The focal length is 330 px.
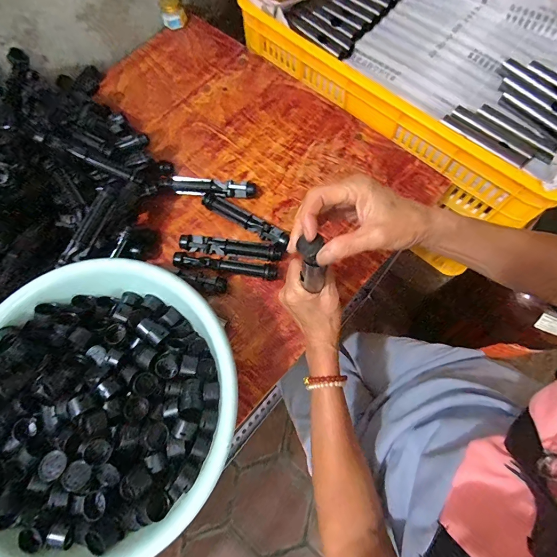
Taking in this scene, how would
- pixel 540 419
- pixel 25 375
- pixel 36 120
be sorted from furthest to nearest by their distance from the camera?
pixel 36 120 > pixel 25 375 > pixel 540 419

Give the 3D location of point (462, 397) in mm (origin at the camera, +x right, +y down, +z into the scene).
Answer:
(199, 129, 356)

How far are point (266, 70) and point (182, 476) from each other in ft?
2.063

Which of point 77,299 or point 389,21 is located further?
point 389,21

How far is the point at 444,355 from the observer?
509mm

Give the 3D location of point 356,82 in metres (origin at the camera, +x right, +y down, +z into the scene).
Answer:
(0.118, -0.296, 0.498)

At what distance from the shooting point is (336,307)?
38.0cm

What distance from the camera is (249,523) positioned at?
2.955 ft

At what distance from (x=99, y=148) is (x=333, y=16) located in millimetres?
508

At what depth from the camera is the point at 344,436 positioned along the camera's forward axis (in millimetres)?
353

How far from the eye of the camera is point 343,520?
31.6cm

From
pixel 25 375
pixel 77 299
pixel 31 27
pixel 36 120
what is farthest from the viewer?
pixel 31 27

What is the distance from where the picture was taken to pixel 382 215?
0.283 m

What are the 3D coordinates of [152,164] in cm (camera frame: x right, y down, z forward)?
(-19.5, -17.6, 50.9)

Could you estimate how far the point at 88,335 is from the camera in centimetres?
37.8

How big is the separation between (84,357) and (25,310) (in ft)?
0.297

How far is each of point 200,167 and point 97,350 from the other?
1.028 ft

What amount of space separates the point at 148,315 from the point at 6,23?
49.6cm

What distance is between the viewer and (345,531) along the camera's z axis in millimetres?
311

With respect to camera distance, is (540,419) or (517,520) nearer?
(517,520)

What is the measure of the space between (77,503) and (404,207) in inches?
16.57

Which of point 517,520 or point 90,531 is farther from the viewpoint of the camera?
point 90,531

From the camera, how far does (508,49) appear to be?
2.007ft
